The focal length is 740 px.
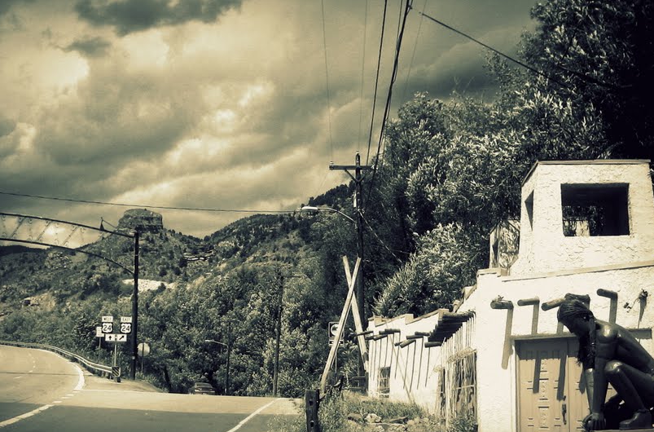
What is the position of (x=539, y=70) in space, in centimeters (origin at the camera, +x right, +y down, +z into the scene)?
(770, -527, 2687)

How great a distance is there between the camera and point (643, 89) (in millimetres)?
21692

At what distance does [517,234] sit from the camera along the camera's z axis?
23284mm

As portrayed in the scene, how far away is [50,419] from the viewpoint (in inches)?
686

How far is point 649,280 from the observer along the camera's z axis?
11.4m

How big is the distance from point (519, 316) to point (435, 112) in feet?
98.2

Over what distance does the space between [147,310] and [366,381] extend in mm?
42507

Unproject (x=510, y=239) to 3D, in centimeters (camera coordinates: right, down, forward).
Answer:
(578, 73, 2344)

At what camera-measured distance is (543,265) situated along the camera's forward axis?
15.0 m

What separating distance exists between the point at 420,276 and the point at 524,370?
914 inches

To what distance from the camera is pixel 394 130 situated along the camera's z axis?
41.2m

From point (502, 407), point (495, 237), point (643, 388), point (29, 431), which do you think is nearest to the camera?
point (643, 388)

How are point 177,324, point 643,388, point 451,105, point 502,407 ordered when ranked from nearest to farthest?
point 643,388 → point 502,407 → point 451,105 → point 177,324

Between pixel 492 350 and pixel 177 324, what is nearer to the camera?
pixel 492 350

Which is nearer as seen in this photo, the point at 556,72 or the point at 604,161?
the point at 604,161

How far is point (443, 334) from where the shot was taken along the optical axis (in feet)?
61.5

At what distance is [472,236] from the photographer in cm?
2925

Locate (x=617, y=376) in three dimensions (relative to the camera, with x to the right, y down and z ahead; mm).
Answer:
(2893, 1592, 7422)

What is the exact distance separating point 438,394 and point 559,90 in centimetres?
1125

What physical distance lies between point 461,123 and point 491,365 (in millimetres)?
23572

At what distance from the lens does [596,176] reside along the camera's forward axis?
50.1 ft

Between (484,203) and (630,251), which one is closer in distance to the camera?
(630,251)

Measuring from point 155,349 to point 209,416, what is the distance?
51631mm
